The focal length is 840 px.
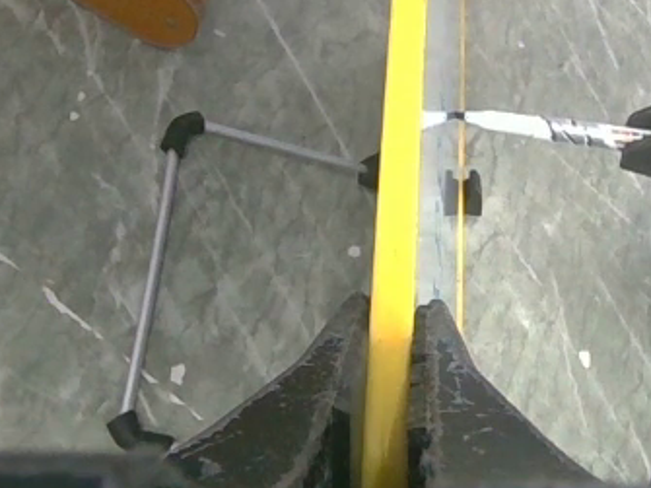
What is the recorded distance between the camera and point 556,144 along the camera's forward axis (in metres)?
0.532

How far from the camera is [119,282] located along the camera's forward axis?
0.357m

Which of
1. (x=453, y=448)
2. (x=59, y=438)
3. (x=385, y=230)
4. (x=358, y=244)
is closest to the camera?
(x=453, y=448)

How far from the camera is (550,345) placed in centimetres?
46.8

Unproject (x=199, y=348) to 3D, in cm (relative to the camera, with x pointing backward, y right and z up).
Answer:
(-36.4, -5.2, -4.4)

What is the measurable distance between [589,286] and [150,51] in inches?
11.30

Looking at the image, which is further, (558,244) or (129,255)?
(558,244)

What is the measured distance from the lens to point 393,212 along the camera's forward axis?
127 mm

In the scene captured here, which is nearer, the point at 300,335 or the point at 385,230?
the point at 385,230

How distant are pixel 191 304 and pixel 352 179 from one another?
11.3 cm

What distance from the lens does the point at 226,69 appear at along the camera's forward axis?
0.422m

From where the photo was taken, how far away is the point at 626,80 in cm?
60.3

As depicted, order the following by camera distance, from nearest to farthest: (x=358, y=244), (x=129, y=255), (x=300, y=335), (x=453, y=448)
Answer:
1. (x=453, y=448)
2. (x=129, y=255)
3. (x=300, y=335)
4. (x=358, y=244)

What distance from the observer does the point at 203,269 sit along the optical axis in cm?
37.7

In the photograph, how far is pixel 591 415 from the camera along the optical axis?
46.5 centimetres

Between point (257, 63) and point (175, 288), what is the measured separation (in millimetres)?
132

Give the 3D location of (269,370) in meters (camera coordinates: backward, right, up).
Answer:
(-0.375, -0.023, -0.055)

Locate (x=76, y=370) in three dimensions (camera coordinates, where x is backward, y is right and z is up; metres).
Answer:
(-0.337, -0.094, -0.048)

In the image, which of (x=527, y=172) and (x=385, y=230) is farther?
(x=527, y=172)

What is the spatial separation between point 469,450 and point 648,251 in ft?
1.652

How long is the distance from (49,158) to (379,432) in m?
0.290

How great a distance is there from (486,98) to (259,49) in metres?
0.157

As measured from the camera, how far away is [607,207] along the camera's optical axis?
21.08 inches
